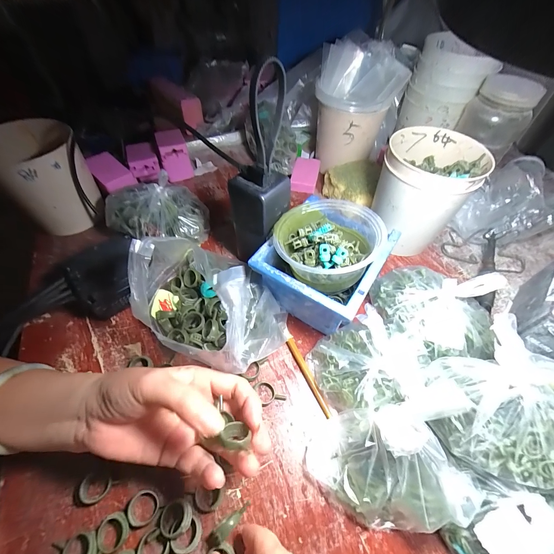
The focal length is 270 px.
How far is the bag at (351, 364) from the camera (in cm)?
27.8
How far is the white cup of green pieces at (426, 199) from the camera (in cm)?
37.4
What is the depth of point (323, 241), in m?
0.275
